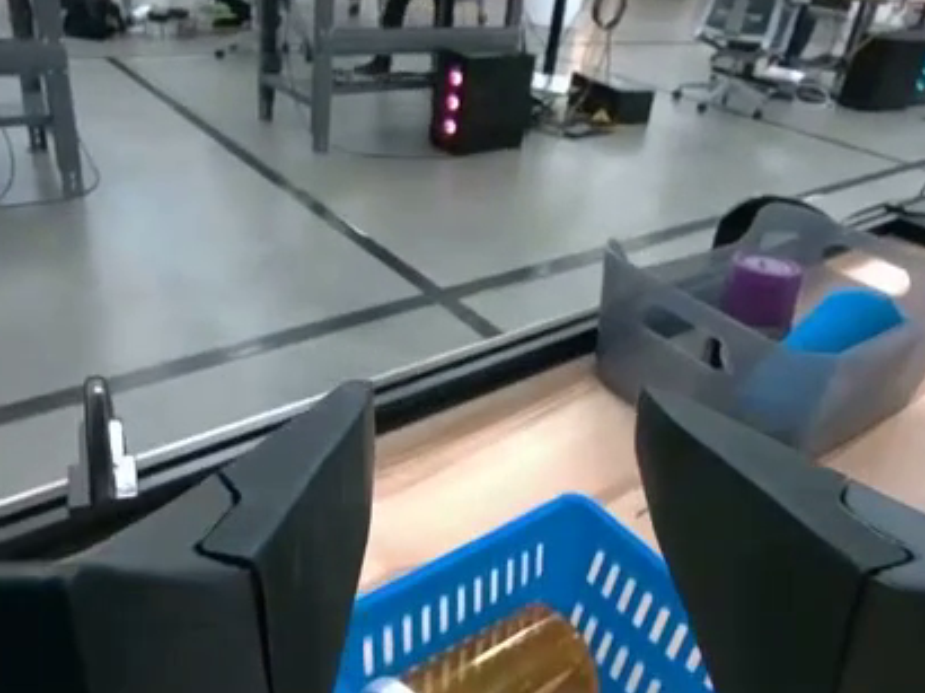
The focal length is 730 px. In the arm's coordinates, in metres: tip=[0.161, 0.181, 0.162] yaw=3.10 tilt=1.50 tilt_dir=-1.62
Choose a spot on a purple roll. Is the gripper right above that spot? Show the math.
Purple roll: pixel (763, 290)
Going straight down, the gripper lands: below the image
Error right in the image ~ 0.202 m
Error up in the image ~ 0.332 m
Image right, in the arm's axes = (cos(yaw), sin(yaw)) = (cos(3.10), sin(3.10)) = (-0.999, 0.042)
Image up, in the arm's axes = (-sin(yaw), cos(yaw)) = (-0.042, -0.999)
Move = error right * image right + error up * image up = 0.202 * (-0.999, 0.042) + 0.332 * (-0.042, -0.999) = (-0.216, -0.323) m
Goal = tip + move = (0.161, 0.181) + (-0.216, -0.323) = (-0.055, -0.142) m
Distance to move = sqrt((-0.216)**2 + (-0.323)**2) = 0.389 m
Lined up (within 0.02 m)? 0.389 >= 0.02, so no
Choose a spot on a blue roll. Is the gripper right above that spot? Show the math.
Blue roll: pixel (844, 319)
Going straight down, the gripper lands: below the image
Error right in the image ~ 0.209 m
Error up in the image ~ 0.252 m
Image right, in the arm's axes = (cos(yaw), sin(yaw)) = (cos(3.10), sin(3.10)) = (-0.999, 0.042)
Image up, in the arm's axes = (-sin(yaw), cos(yaw)) = (-0.042, -0.999)
Move = error right * image right + error up * image up = 0.209 * (-0.999, 0.042) + 0.252 * (-0.042, -0.999) = (-0.219, -0.243) m
Goal = tip + move = (0.161, 0.181) + (-0.219, -0.243) = (-0.058, -0.062) m
Distance to move = sqrt((-0.219)**2 + (-0.243)**2) = 0.327 m
Lined up (within 0.02 m)? 0.327 >= 0.02, so no
